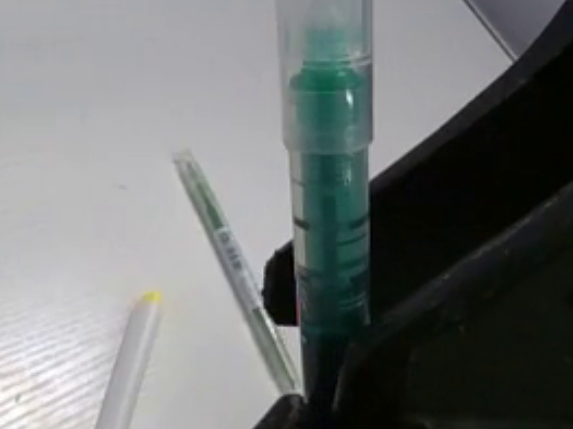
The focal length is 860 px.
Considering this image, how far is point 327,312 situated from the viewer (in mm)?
113

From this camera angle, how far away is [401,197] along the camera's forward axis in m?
0.15

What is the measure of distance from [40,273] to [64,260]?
14 mm

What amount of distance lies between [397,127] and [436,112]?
52mm

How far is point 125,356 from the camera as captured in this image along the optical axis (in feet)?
1.26

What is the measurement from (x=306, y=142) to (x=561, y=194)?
0.119 feet

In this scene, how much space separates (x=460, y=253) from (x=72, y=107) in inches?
13.47

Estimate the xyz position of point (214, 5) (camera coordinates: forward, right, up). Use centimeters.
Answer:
(58.0, -4.5, 13.4)

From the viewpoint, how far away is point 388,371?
0.363 feet

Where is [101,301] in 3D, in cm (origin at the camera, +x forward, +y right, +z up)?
(39.8, -8.4, -4.1)

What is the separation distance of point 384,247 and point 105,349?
25.5 cm

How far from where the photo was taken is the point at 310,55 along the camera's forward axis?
0.334 feet

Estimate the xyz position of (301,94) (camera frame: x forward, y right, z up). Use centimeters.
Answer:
(10.4, 0.2, 1.4)

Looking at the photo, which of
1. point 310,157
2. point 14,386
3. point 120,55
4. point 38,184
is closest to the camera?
point 310,157

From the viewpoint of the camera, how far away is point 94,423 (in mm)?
360

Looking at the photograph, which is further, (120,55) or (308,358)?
(120,55)

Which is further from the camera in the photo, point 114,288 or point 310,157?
point 114,288

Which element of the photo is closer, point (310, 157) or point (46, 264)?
point (310, 157)

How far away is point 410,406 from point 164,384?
0.29 m

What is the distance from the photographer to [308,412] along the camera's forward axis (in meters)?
0.12

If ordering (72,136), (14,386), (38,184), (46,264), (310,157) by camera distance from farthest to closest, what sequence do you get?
(72,136) > (38,184) > (46,264) > (14,386) > (310,157)

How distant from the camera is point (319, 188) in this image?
0.11m

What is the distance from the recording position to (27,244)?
0.40 m
